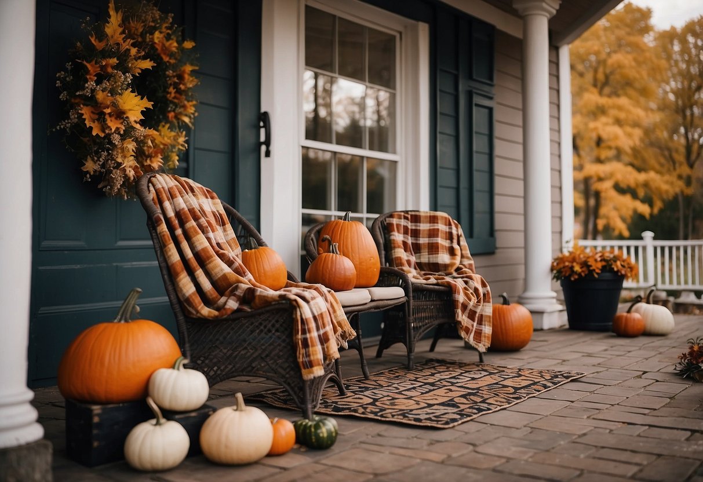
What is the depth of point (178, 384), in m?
2.08
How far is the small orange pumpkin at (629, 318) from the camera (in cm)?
486.3
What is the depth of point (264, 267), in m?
2.82
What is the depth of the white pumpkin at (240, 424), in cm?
199.6
